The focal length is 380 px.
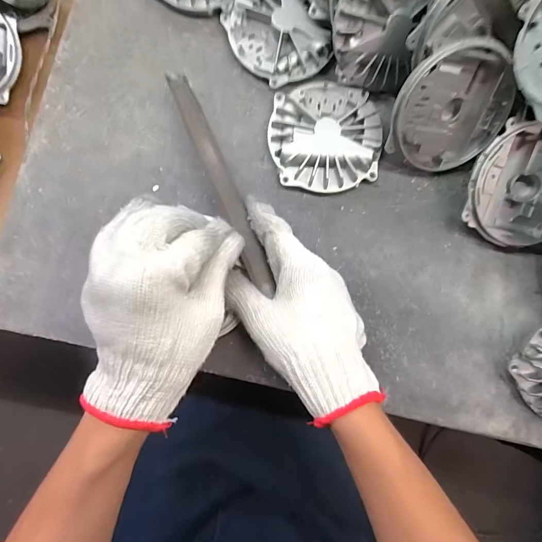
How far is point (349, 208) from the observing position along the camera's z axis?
37.2cm

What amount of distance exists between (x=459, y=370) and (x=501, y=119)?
235 mm

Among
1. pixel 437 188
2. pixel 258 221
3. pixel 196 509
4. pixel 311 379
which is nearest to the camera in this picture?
pixel 311 379

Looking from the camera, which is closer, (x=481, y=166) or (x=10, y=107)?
(x=481, y=166)

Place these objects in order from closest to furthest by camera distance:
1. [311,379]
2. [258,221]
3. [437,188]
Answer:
[311,379]
[258,221]
[437,188]

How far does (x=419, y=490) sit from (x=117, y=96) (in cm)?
42.9

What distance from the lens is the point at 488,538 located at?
132.6cm

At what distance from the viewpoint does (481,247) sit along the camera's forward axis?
14.77 inches

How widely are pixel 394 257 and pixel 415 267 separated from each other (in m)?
0.022

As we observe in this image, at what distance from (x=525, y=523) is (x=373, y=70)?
1529 millimetres

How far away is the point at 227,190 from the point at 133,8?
22.7cm

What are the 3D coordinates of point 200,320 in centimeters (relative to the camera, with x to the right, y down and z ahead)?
(-4.8, 3.3, 25.6)

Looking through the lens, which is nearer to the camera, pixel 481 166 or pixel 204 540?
pixel 481 166

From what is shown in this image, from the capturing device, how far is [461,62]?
0.322m

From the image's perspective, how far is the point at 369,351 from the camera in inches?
14.02

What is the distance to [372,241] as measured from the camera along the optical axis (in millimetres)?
371

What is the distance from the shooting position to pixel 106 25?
0.384m

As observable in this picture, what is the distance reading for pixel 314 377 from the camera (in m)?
0.264

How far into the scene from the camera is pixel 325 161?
355 millimetres

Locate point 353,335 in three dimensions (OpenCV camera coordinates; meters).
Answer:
(0.063, 0.050, 0.291)

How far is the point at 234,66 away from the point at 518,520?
1.600m

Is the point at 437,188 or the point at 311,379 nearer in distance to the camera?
the point at 311,379

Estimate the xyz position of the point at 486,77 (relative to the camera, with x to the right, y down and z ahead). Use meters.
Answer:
(0.187, -0.169, 0.331)
